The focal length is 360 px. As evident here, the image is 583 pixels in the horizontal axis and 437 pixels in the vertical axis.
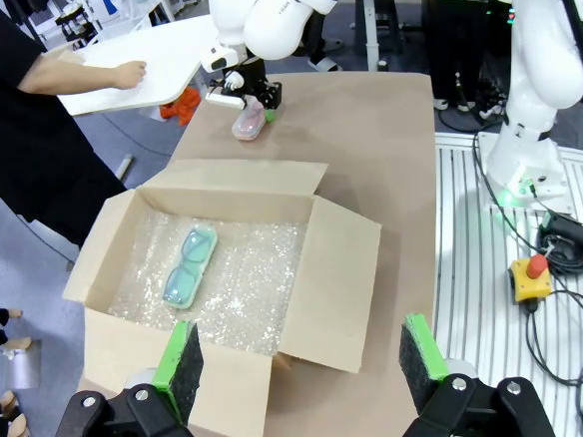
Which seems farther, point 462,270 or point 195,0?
point 195,0

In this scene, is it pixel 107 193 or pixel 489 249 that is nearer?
pixel 489 249

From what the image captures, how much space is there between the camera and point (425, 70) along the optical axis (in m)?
2.209

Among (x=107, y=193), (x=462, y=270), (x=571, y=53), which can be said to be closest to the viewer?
(x=571, y=53)

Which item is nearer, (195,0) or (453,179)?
(453,179)

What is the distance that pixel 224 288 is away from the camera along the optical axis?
0.606 m

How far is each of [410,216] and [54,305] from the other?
202.2 centimetres

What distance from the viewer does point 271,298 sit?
0.578 meters

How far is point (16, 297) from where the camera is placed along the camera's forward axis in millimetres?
1841

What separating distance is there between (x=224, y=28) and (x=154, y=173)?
1770 millimetres

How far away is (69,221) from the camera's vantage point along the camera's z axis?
90.1 centimetres

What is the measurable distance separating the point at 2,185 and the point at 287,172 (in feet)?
2.437

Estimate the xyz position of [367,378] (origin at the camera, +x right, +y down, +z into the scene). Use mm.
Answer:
(112, 235, 488)

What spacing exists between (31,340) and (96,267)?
1648mm

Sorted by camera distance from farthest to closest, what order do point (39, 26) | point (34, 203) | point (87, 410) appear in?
1. point (39, 26)
2. point (34, 203)
3. point (87, 410)

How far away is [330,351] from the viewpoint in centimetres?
43.4

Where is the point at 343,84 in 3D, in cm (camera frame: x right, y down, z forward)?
(13.1, -33.8, 86.3)

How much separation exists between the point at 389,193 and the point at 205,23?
1.109 meters

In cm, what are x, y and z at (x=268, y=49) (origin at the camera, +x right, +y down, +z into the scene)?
(-4.0, -28.4, 56.2)

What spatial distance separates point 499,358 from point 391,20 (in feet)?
7.873

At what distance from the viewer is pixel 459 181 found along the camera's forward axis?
2.662 ft

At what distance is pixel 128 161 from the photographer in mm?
2272

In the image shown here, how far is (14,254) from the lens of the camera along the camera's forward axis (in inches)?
80.98
